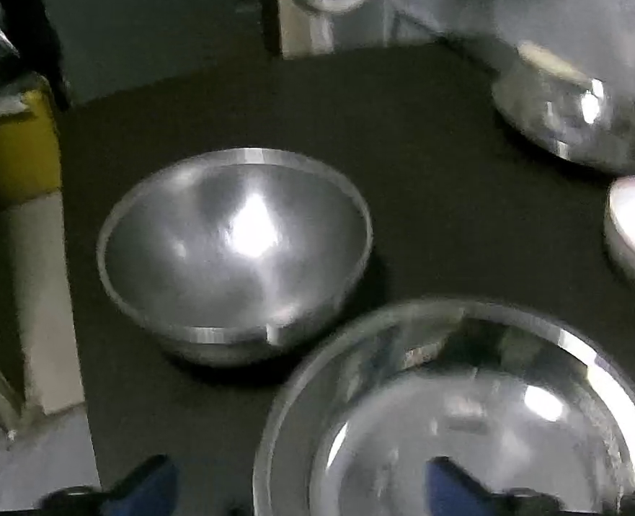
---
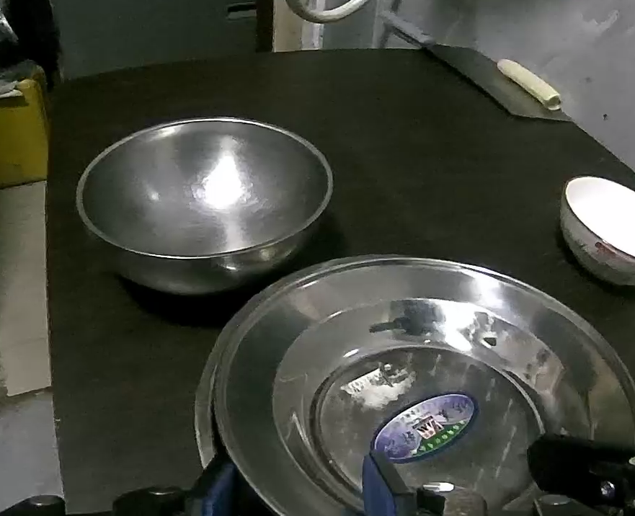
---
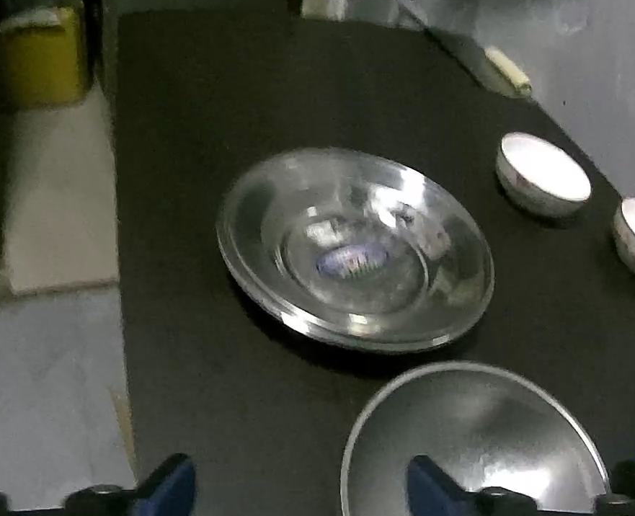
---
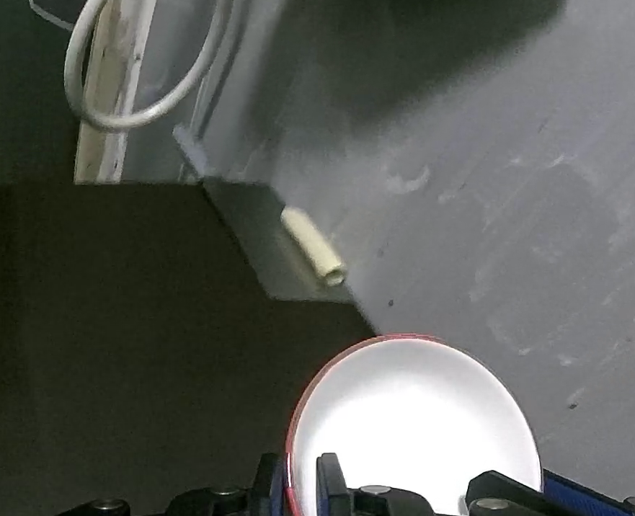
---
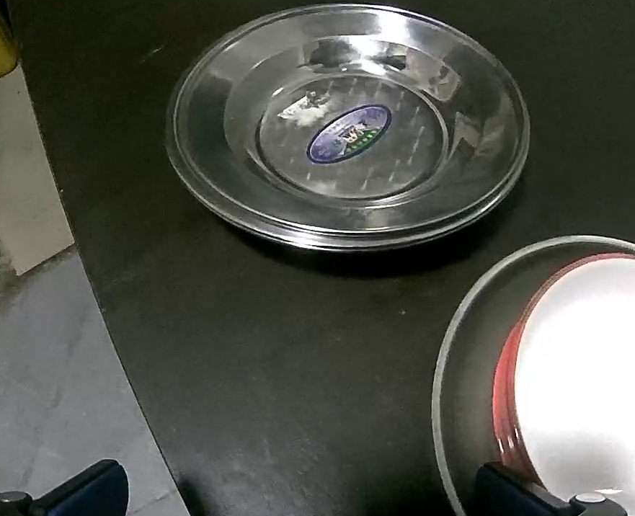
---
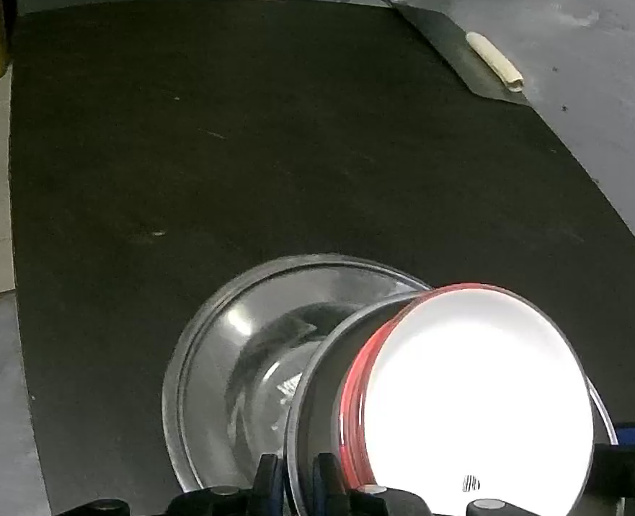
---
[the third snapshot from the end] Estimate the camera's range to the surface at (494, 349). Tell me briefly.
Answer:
The depth is 33.6 cm.
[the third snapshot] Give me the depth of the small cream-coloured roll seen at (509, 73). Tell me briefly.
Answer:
It's roughly 63.5 cm from the lens.
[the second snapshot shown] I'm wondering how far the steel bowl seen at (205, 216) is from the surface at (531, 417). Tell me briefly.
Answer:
Roughly 20.1 cm in a straight line.
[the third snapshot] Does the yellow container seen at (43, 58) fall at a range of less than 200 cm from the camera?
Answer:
yes
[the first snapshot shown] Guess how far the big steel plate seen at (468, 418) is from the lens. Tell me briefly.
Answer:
Its depth is about 19.9 cm.
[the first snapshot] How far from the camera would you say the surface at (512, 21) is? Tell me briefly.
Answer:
Looks like 54.8 cm.
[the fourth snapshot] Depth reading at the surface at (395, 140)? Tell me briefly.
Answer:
41.0 cm, roughly.
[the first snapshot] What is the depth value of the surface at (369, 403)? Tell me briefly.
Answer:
Looks like 20.1 cm.
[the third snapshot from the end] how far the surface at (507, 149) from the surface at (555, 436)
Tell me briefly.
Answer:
The distance is about 18.1 cm.
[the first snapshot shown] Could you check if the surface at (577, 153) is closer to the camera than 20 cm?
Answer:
no
